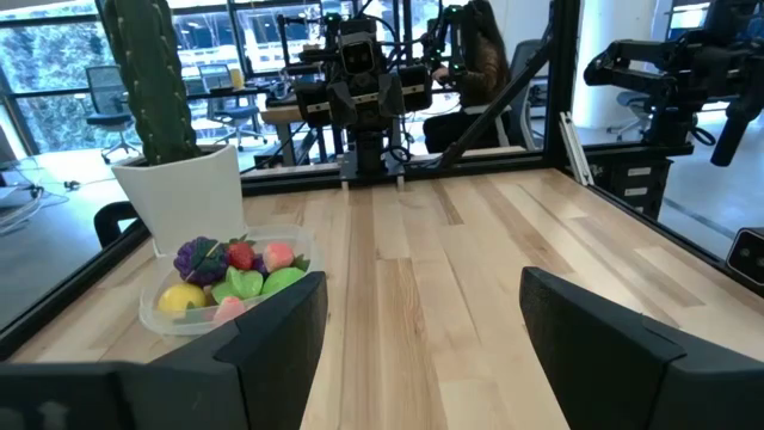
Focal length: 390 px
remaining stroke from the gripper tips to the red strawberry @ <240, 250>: 28.4 cm
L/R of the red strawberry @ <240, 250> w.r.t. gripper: left
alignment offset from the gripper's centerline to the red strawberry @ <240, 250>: left: 16.8 cm, down: 11.8 cm
